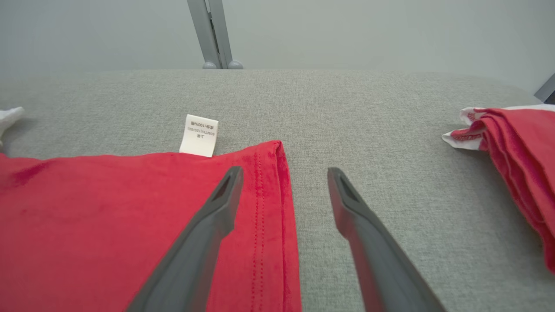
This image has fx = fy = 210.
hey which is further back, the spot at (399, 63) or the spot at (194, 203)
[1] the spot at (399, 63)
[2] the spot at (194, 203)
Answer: 1
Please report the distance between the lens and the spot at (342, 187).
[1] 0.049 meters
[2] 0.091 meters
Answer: 2
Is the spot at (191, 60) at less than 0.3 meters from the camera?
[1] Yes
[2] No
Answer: 2
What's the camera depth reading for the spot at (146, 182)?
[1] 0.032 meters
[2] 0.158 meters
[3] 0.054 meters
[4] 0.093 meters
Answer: 2
